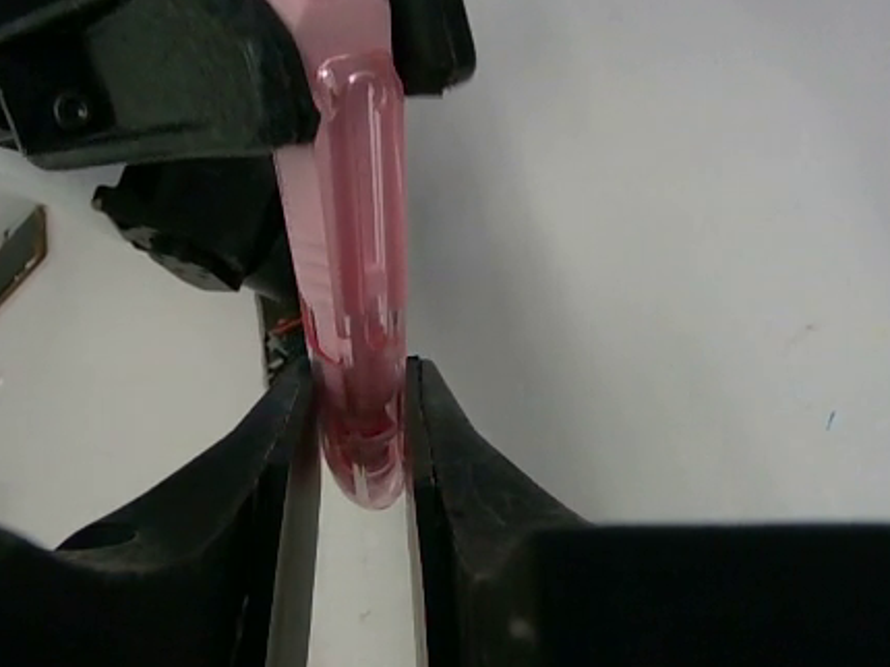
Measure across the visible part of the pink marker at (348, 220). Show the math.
Physical size ≈ 1.6 cm
Opposite edges: (287, 228), (407, 214)
Size in pixels = √((407 − 287)² + (228 − 214)²) = 121 px
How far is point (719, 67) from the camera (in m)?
0.38
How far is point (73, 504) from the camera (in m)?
0.62
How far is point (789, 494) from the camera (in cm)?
29.3
